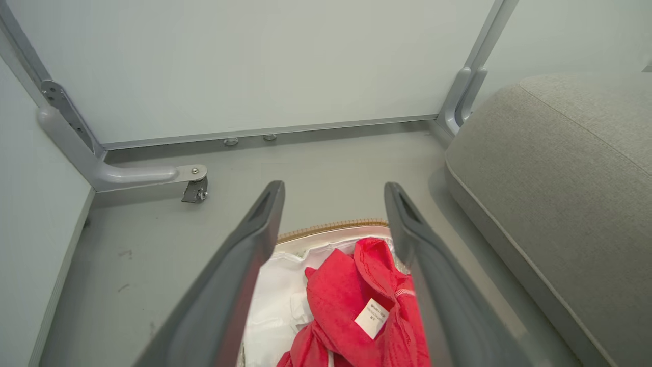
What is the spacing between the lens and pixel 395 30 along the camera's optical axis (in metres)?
0.56

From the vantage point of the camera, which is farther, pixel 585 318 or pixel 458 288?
pixel 585 318

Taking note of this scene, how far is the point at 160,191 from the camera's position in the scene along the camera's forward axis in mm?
574

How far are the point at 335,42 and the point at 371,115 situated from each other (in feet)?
0.80

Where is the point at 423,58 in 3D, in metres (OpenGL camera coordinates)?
(0.253, 0.304, -0.640)

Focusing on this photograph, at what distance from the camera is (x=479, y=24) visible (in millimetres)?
616

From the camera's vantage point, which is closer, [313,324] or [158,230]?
[313,324]

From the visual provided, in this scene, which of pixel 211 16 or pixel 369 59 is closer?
pixel 211 16

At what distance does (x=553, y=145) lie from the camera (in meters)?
0.38

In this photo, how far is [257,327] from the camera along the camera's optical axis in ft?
1.19

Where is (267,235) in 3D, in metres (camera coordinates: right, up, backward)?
(-0.020, -0.020, -0.083)

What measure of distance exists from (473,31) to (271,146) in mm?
617

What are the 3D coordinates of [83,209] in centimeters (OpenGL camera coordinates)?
(-43.8, -6.3, -42.8)

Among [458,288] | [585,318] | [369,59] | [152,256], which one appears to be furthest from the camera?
[369,59]

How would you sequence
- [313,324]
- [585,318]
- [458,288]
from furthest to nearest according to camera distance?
[585,318] → [313,324] → [458,288]

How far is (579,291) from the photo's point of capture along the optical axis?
35.4 cm

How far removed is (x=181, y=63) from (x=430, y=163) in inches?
26.94

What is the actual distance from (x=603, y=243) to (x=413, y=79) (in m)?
0.53

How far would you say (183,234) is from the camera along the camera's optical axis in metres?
0.51

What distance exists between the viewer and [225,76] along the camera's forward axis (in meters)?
0.53

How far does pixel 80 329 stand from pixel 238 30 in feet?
1.93

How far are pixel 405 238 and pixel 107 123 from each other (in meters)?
0.67

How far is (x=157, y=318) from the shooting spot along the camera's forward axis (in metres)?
0.40
